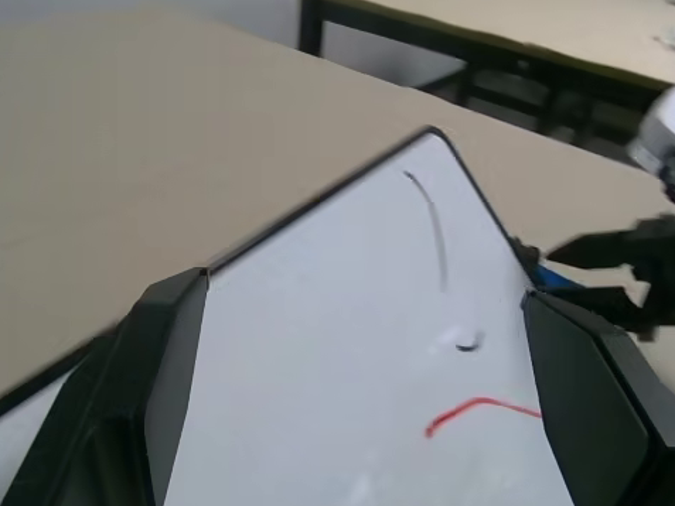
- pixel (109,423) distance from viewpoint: 2.9 inches
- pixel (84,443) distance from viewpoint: 2.8 inches
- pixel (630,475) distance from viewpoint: 3.2 inches
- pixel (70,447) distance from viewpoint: 2.7 inches
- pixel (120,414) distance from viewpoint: 3.0 inches
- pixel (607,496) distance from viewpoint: 3.4 inches
